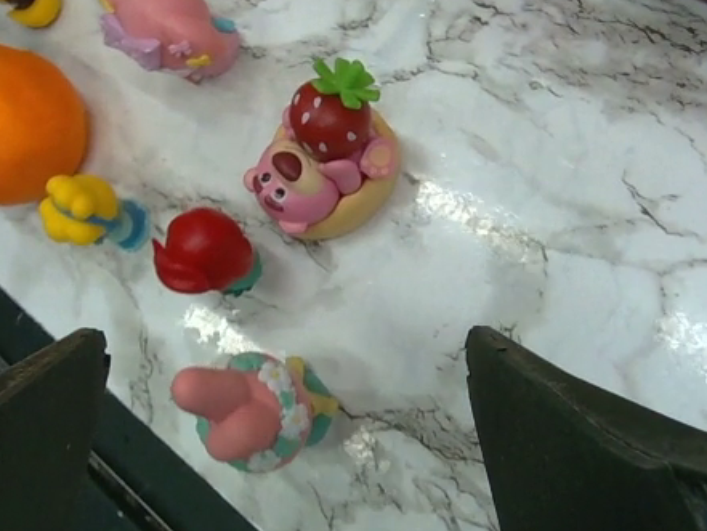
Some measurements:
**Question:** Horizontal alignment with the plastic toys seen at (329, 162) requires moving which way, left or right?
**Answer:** The plastic toys seen at (329, 162)? right.

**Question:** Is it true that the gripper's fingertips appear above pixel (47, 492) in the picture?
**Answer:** Yes.

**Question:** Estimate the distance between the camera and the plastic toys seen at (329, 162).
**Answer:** 23.3 cm, roughly.

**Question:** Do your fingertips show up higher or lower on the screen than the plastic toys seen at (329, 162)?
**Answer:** In the photo, the fingertips appear lower than the plastic toys seen at (329, 162).

